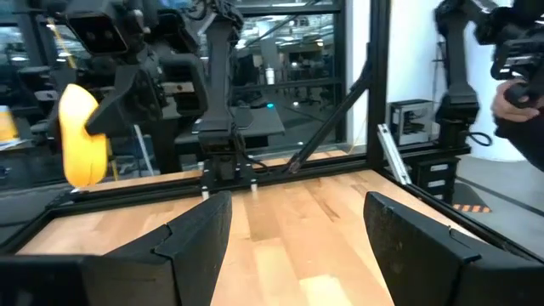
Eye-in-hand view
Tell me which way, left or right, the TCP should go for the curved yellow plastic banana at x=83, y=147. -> left
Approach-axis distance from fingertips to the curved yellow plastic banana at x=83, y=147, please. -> 126 mm
